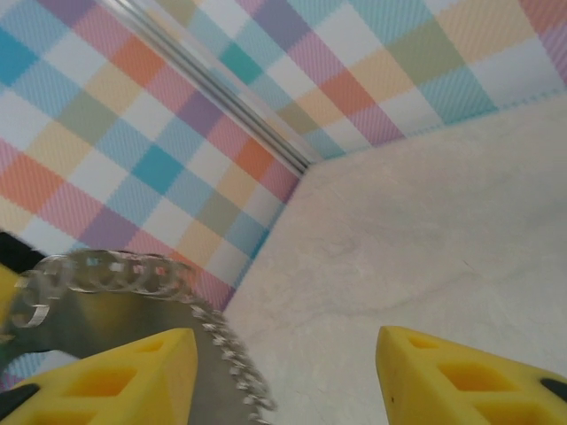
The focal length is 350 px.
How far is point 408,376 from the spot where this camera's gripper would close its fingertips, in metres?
0.033

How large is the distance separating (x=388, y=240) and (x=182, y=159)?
1.707ft

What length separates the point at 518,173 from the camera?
41.2 centimetres

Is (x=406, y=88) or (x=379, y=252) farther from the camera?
(x=406, y=88)

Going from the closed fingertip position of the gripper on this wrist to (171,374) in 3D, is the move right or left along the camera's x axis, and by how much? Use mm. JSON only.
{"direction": "left", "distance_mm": 25}

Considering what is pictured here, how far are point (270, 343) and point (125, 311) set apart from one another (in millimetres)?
463

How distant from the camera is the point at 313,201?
2.555 ft

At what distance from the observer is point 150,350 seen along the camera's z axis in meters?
0.079

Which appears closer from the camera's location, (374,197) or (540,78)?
(540,78)

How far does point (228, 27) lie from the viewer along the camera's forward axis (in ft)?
2.205

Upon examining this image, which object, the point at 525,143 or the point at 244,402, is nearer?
the point at 244,402

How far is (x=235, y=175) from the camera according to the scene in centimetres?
88.2

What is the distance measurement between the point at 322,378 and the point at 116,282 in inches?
14.76

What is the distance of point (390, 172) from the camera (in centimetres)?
62.0

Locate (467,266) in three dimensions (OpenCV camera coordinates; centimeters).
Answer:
(21.3, 5.9, 39.2)

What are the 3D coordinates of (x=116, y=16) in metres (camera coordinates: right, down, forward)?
(-0.358, -0.434, 0.758)

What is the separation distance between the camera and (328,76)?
2.138ft

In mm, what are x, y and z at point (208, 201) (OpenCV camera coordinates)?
(-171, -30, 843)

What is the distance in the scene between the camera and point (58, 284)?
139 mm

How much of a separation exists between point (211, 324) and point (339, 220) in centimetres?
49.6

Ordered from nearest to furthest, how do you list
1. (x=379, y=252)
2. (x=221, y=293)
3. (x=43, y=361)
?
(x=379, y=252), (x=43, y=361), (x=221, y=293)

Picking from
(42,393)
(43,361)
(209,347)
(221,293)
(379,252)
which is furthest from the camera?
(221,293)

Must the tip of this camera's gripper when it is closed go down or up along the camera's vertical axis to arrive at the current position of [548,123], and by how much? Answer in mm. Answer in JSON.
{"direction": "up", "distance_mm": 146}

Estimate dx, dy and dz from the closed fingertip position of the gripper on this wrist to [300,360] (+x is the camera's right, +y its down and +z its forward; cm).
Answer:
(3.0, 17.8, 41.0)

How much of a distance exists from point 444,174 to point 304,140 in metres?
0.428

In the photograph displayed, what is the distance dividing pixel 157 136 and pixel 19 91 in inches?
10.42

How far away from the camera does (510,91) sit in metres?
0.491
